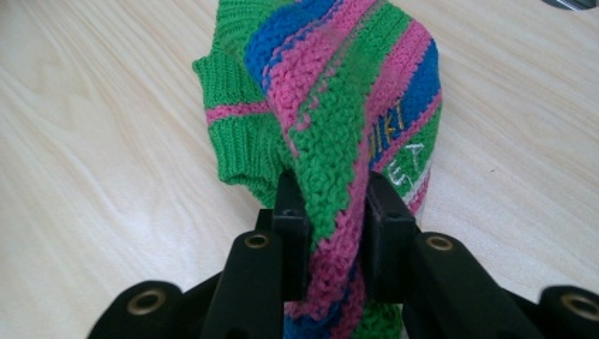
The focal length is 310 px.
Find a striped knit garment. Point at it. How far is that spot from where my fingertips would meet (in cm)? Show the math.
Where the fingertips would meet: pixel (323, 187), depth ≈ 11.2 cm
Striped knit garment: pixel (317, 71), depth ≈ 8.5 cm
Ahead = object depth − fingertip depth = 8.5 − 11.2 = -2.7 cm
Right of the fingertips ≈ -0.4 cm
Down from the fingertips ≈ -3.4 cm
Total distance = √(ahead² + right² + down²) = √((-2.7)² + (-0.4)² + (-3.4)²) = 4.4 cm
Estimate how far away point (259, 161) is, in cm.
11.9
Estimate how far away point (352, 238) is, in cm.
7.7
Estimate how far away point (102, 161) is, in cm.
18.9
